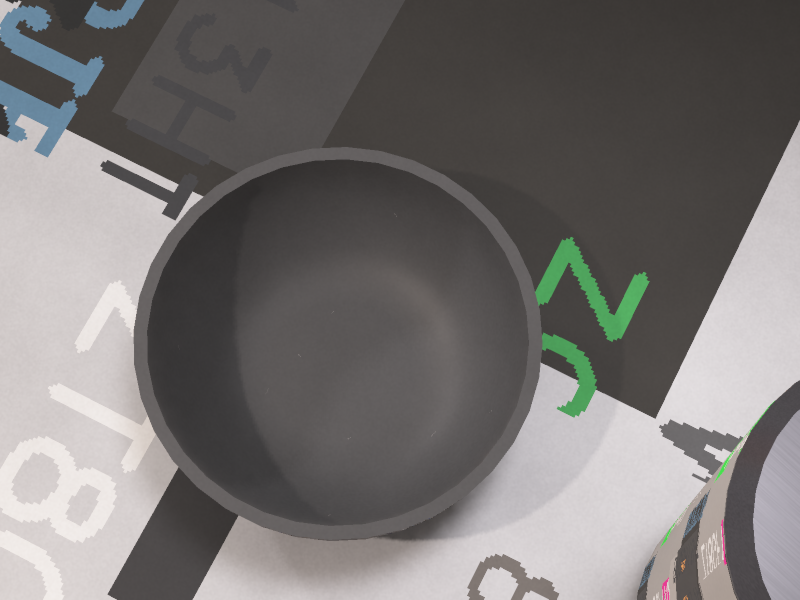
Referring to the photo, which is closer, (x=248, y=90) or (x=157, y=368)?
(x=157, y=368)

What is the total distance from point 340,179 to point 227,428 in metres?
0.063

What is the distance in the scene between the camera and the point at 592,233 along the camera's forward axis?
0.456 meters

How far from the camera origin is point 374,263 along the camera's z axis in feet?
1.465

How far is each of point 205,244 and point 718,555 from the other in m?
0.159

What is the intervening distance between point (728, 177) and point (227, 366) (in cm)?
13.1

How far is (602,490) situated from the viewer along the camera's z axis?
0.437m

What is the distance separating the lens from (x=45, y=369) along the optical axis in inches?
17.47

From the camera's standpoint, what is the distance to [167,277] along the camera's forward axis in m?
0.423

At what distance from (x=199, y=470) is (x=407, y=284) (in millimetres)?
73

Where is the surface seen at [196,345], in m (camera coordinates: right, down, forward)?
(-0.047, 0.011, 0.434)

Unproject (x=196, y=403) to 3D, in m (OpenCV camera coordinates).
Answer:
(-0.047, 0.024, 0.429)

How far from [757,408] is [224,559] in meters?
0.130

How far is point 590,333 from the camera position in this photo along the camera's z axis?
44.8cm

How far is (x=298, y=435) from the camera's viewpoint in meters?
0.436

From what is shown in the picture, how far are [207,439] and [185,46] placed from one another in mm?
105

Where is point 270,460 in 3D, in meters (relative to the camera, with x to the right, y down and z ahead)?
(-0.030, 0.037, 0.432)

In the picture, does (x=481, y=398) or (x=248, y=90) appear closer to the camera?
(x=481, y=398)

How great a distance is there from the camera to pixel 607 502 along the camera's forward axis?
43.6 cm

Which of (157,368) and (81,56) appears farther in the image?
(81,56)

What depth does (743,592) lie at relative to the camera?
0.311m
